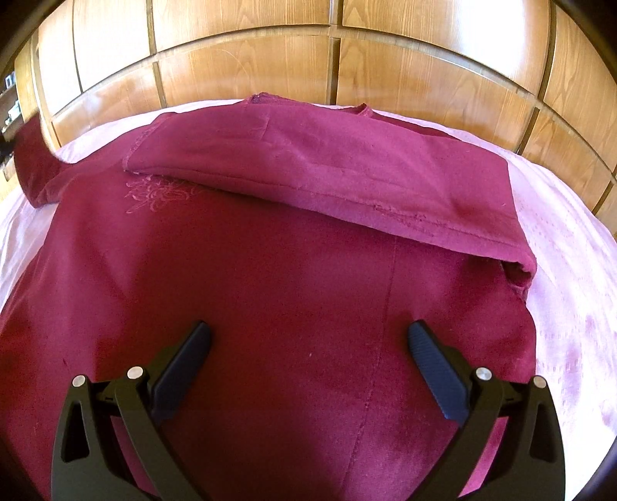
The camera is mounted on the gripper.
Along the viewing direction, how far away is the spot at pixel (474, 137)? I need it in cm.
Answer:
27.8 cm.
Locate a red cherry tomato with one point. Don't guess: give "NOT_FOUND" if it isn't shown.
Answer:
NOT_FOUND
